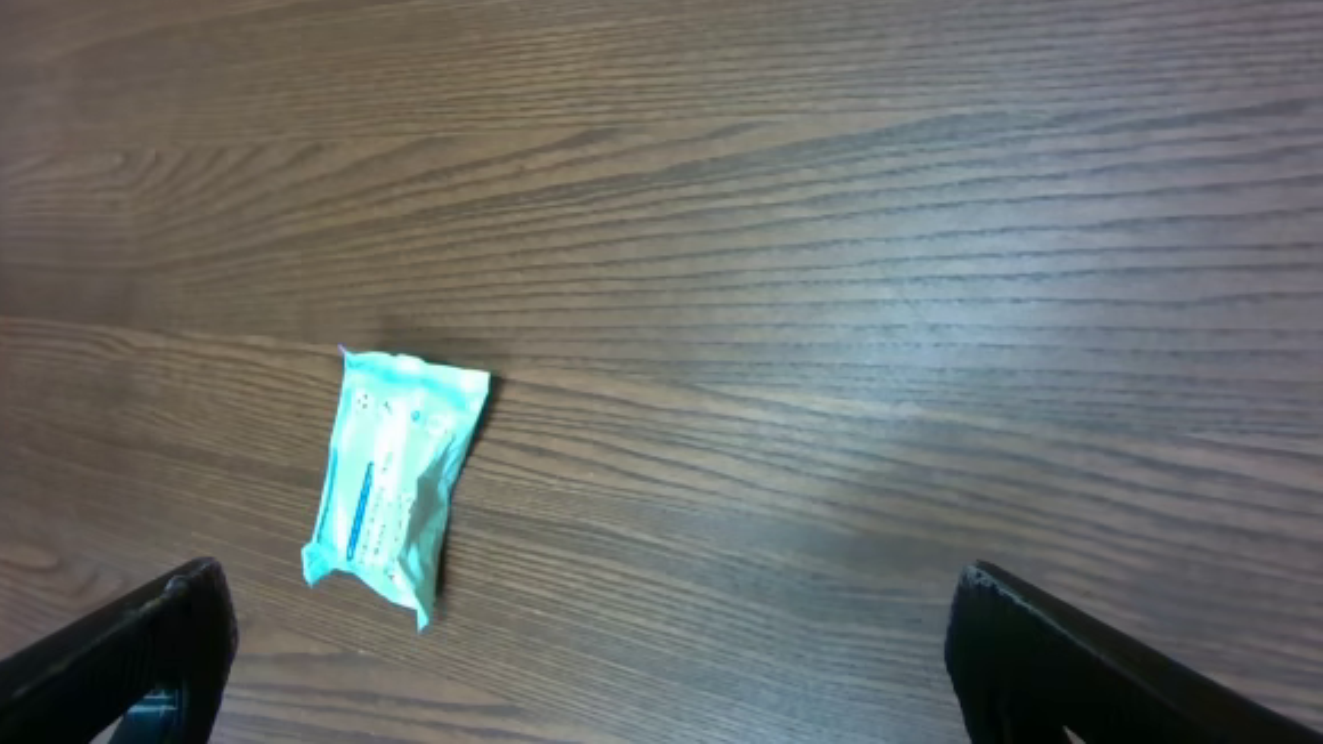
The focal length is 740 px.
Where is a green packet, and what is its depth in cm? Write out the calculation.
Pixel: (414, 400)
Edge pixels: (364, 581), (419, 360)
Size in pixels = sqrt((419 - 364)^2 + (581 - 360)^2) = 228 px
True size ≈ 11.3 cm
Depth = focal length * true size / size in pixels = 740 * 11.3 / 228 = 36.7 cm
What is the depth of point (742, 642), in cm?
31.5
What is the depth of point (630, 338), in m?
0.349
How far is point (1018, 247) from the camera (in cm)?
28.7
